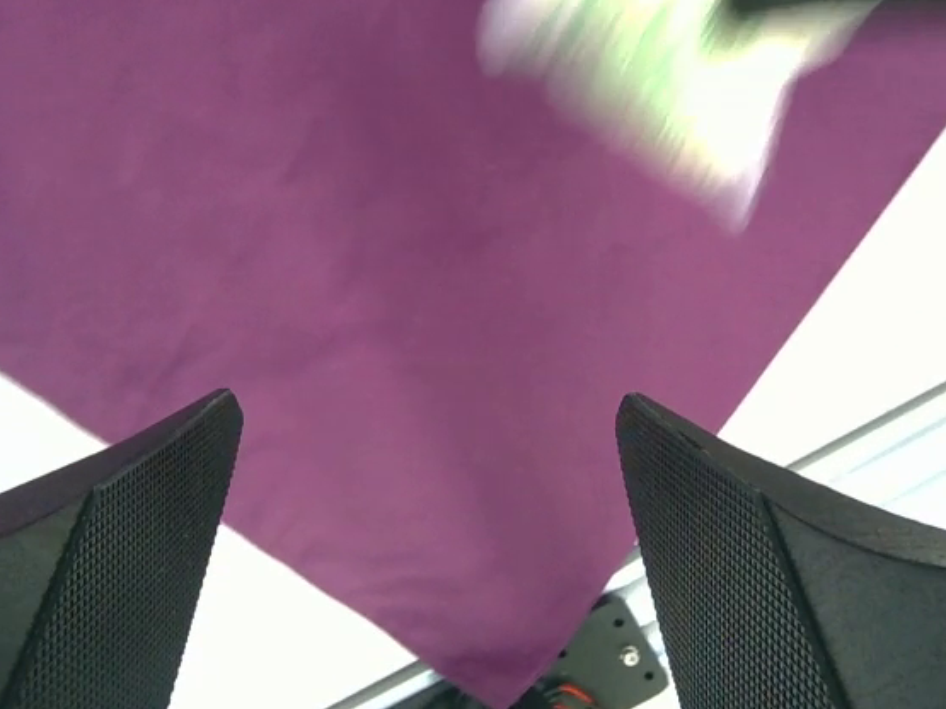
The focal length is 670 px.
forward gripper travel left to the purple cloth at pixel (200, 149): 0.24 m.
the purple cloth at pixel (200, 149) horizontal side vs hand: Left.
